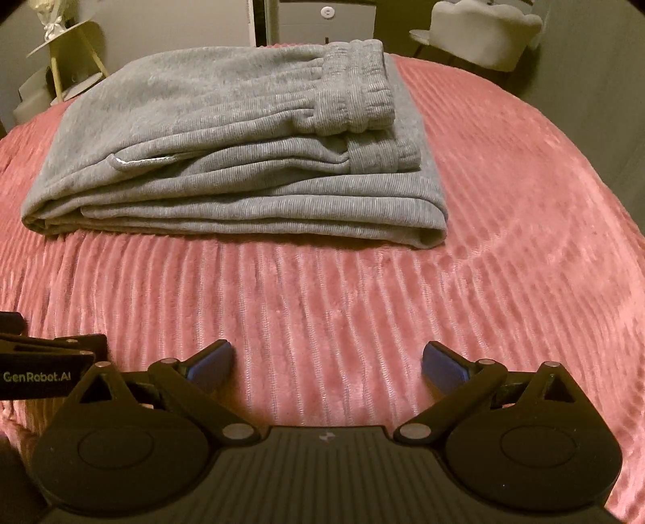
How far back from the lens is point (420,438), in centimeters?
5.5 centimeters.

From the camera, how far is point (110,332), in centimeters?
15.0 centimeters.

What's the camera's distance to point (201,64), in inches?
9.4 inches.

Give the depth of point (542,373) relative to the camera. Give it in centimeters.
7.2 centimeters.

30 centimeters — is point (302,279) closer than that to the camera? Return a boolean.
True

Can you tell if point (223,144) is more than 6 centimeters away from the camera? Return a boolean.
True

